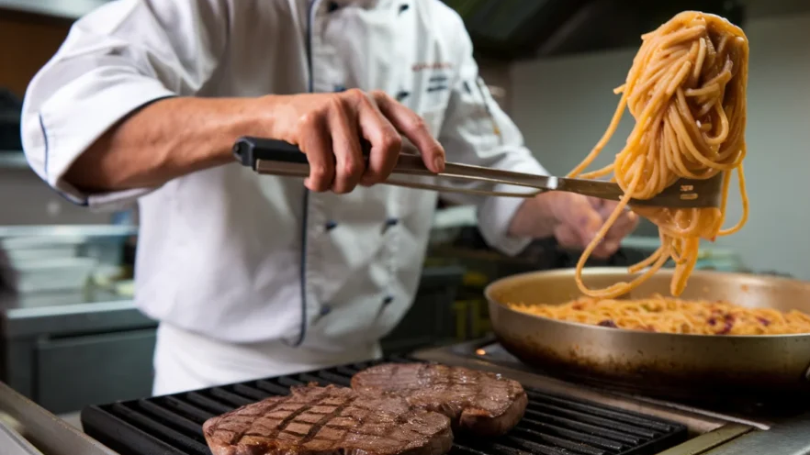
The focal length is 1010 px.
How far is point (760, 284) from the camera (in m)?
1.166
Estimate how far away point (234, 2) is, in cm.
110.1
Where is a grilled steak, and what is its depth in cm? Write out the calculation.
Location: (326, 435)
Opposite edges: (206, 438), (451, 431)
Size in pixels = √((451 - 206)² + (438 - 431)²) = 245 px
Physical size ≈ 17.6 cm
Distance from the camera = focal length · physical size / size in pixels = 1010 · 17.6 / 245 = 72.6 cm
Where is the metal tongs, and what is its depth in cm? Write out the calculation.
Location: (413, 167)
Opposite edges: (232, 151), (717, 200)
Size in pixels = √((717 - 232)² + (200 - 151)²) = 487 px
Physical size ≈ 37.5 cm
Distance from the camera = focal length · physical size / size in pixels = 1010 · 37.5 / 487 = 77.8 cm
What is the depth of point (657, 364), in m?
0.861
